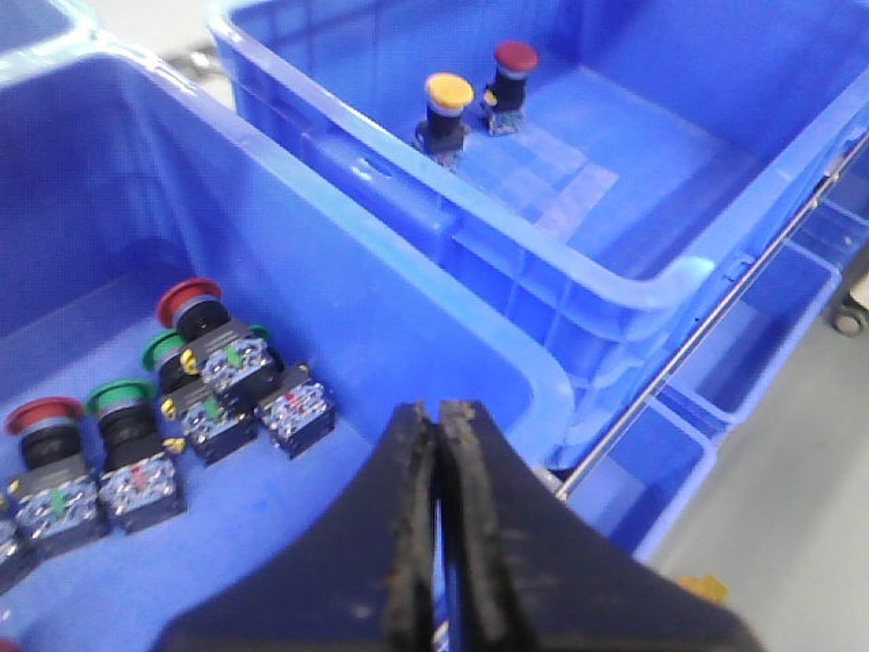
Edge to edge, how wide is the yellow cap at (448, 91)? A rough figure will do. Spell it out. Four centimetres.
The red button at (513, 55) or the blue crate at (137, 186): which one is farther away from the camera? The red button.
Guess how far the yellow cap at (448, 91) is from the lens. A rough figure will do. Spell it out. Fifty-two centimetres.
